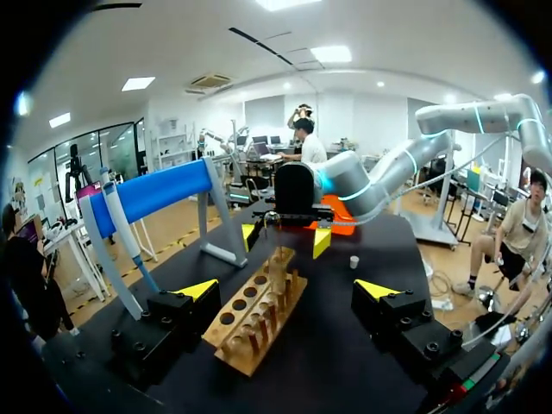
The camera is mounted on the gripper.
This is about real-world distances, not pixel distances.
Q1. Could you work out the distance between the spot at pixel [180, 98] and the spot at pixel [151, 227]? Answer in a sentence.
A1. Between the spot at pixel [180, 98] and the spot at pixel [151, 227], the distance is 370 cm.

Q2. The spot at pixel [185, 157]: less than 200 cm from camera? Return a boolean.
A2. False

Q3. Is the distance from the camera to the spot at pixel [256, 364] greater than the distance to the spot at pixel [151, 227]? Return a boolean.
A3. False

